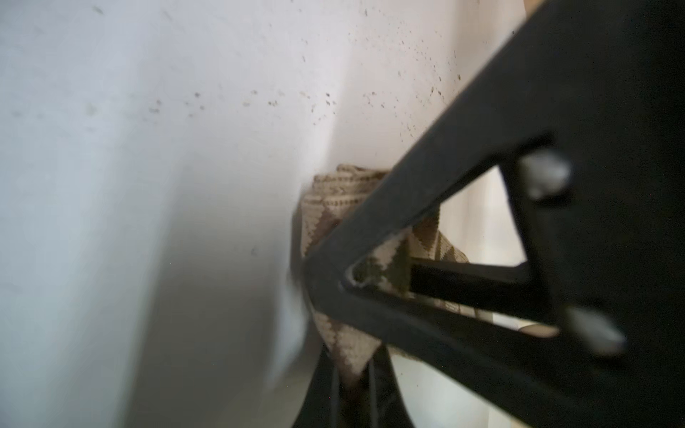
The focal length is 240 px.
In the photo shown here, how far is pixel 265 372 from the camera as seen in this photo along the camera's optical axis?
9.2cm

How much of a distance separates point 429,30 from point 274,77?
0.477 feet

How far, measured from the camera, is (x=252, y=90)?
0.08m

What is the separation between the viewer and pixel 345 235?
0.06 metres

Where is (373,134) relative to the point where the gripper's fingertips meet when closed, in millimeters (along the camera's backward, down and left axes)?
(-36, -88, -13)

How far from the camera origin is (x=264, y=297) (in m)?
0.09

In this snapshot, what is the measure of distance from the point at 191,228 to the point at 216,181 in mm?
15

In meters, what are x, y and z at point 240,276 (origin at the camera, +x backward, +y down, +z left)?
(-0.083, 0.022, 0.038)

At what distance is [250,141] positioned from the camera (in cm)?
8.2

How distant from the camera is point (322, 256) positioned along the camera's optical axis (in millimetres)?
70

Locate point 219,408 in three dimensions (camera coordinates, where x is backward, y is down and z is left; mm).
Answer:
(-80, 63, 44)

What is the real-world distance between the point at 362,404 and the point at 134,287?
66 millimetres

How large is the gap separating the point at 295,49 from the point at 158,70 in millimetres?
48

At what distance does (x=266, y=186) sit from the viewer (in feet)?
0.29

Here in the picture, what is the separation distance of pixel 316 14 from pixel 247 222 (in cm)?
8.5

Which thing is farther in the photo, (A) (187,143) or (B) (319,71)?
(B) (319,71)

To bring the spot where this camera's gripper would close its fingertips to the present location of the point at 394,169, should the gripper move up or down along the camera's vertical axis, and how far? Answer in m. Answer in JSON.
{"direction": "up", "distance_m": 0.058}

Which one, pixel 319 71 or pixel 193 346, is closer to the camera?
pixel 193 346

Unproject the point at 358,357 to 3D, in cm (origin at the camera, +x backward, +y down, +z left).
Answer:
(-7.4, 4.3, -0.2)

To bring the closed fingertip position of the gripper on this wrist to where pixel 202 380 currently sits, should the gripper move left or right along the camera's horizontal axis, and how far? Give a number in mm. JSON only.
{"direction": "left", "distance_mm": 46}

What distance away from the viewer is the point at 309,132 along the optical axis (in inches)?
3.93

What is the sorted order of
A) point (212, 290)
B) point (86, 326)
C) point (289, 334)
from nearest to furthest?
1. point (86, 326)
2. point (212, 290)
3. point (289, 334)

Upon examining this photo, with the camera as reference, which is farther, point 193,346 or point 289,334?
point 289,334

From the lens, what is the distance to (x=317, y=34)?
0.10m

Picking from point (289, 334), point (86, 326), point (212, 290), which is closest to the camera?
point (86, 326)

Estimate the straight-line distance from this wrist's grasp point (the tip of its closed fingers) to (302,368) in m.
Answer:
0.03

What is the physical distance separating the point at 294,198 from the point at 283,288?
0.03 m
